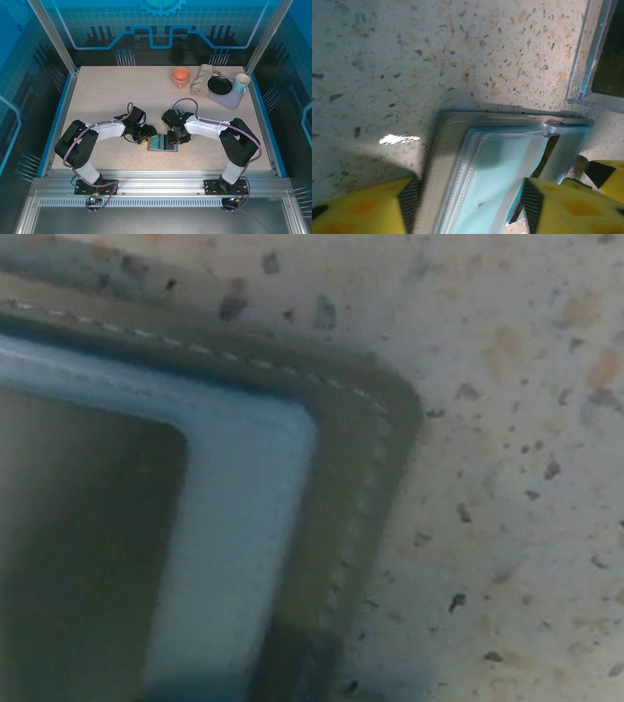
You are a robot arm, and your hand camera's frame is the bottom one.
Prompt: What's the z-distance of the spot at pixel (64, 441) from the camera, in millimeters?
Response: 87 mm

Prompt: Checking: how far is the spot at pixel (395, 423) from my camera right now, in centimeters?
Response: 9.4 cm

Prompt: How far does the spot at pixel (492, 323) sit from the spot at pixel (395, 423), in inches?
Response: 0.6 in

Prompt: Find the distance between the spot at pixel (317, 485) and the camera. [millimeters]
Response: 94 mm

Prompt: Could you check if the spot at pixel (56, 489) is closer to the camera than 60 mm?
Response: Nope

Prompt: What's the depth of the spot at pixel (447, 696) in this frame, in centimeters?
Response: 10.5 cm

